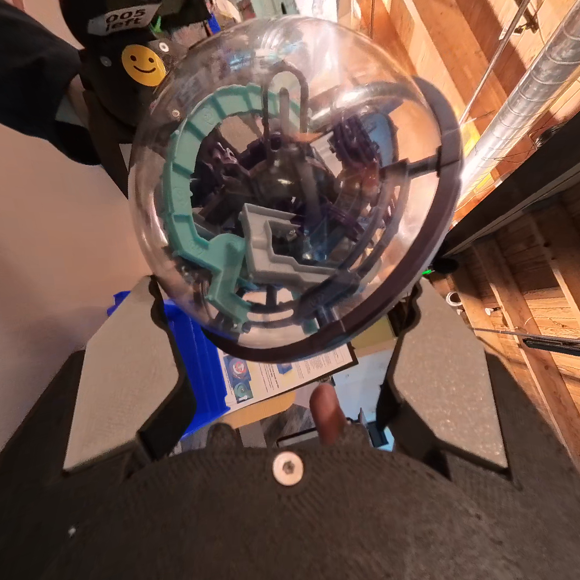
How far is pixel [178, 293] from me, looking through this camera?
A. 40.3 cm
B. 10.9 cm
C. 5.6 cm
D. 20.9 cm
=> B
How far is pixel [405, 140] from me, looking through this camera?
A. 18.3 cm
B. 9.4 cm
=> B
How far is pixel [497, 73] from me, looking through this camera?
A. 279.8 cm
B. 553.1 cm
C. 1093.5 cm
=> A
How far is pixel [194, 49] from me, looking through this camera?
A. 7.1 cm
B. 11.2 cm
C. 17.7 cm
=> B
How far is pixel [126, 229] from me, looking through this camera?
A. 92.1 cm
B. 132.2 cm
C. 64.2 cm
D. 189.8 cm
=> C
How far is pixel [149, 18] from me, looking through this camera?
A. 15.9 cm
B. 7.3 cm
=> A
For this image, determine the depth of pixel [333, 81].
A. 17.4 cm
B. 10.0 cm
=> B
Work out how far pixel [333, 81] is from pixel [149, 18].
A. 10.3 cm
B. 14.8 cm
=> B
